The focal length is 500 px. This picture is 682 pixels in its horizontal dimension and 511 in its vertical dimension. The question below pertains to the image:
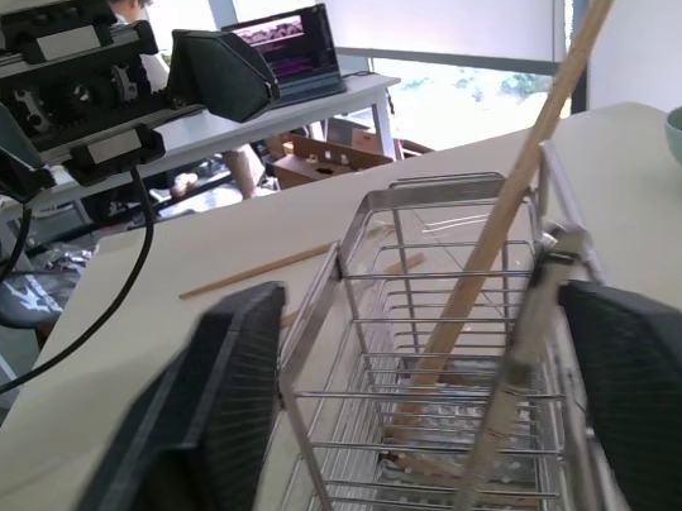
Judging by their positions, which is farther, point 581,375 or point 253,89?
point 253,89

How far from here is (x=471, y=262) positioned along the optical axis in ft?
0.782

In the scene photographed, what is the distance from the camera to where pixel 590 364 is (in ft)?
0.285

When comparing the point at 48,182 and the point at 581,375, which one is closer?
the point at 581,375

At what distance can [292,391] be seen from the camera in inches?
6.00

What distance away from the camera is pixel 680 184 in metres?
0.497

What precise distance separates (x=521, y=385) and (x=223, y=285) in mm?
427

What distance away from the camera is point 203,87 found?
18.6cm

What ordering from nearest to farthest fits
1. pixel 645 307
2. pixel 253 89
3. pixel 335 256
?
pixel 645 307
pixel 253 89
pixel 335 256

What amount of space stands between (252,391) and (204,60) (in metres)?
0.140

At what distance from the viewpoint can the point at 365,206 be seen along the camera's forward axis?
0.258m

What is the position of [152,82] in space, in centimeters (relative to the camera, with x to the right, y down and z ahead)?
(-7.4, -6.8, 19.8)

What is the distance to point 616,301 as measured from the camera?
3.14 inches

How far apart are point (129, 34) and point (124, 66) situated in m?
0.011

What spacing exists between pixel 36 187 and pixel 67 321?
433 mm

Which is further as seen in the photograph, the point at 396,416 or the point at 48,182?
the point at 396,416

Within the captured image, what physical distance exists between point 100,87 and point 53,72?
0.017 metres

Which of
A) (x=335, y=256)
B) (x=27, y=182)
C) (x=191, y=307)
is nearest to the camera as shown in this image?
(x=27, y=182)

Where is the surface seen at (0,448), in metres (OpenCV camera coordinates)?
(-0.253, 0.144, 0.366)

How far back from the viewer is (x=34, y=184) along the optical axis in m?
0.121

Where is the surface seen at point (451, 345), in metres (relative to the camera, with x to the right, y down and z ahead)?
(0.055, 0.045, 0.248)

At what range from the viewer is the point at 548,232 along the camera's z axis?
9.5 cm

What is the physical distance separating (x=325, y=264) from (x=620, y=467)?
0.142 metres
